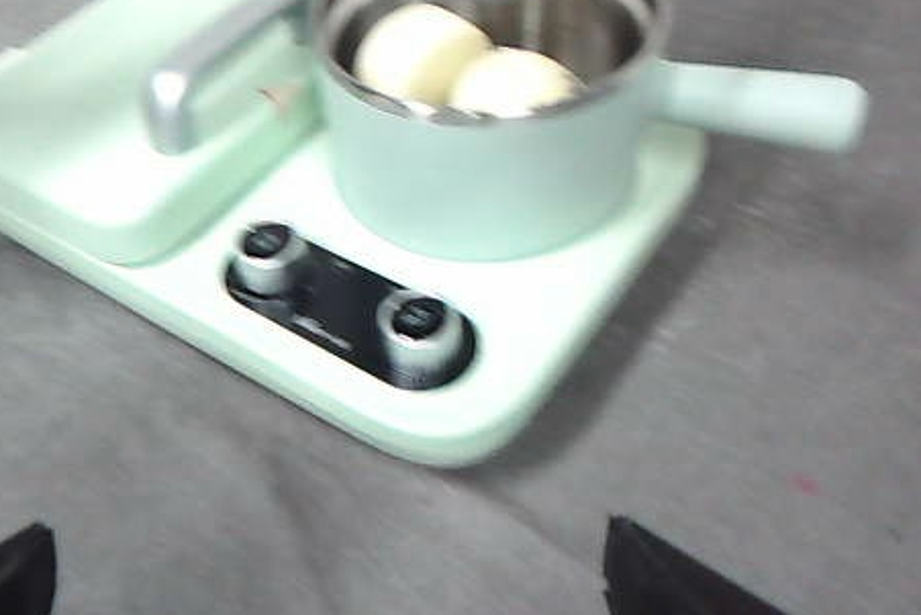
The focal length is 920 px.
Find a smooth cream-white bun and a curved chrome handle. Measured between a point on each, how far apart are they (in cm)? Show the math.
Smooth cream-white bun: at (419, 48), depth ≈ 43.1 cm
Curved chrome handle: at (174, 82), depth ≈ 44.1 cm
Offset in the image plane ≈ 11.7 cm
Depth offset = 44.1 - 43.1 = 1.0 cm
Total distance = √(offset in the image plane² + depth offset²) = √(11.7² + 1.0²) = 11.7 cm
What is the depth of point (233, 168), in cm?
46.8
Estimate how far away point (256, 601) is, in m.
0.390
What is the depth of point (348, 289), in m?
0.427
